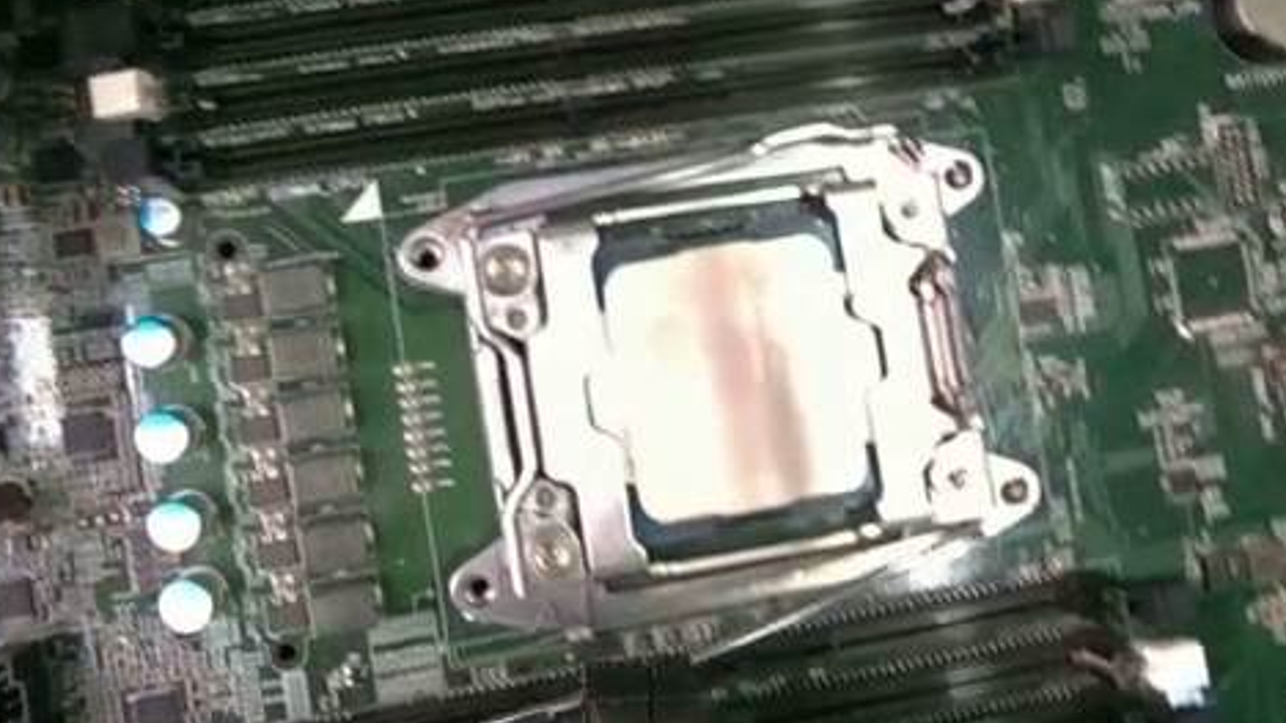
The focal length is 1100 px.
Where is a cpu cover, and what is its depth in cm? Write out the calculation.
Position in the image: (556, 410)
Endpoints: (482, 421), (957, 329)
Size in the image = √((957 - 482)² + (421 - 329)²) = 484 px
Actual size ≈ 8.2 cm
Distance = focal length · actual size / size in the image = 1100 · 8.2 / 484 = 18.6 cm
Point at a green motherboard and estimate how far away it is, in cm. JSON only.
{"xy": [1268, 328], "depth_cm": 19.8}
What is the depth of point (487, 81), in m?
0.18
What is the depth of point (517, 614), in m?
0.18
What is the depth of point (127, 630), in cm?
17.4
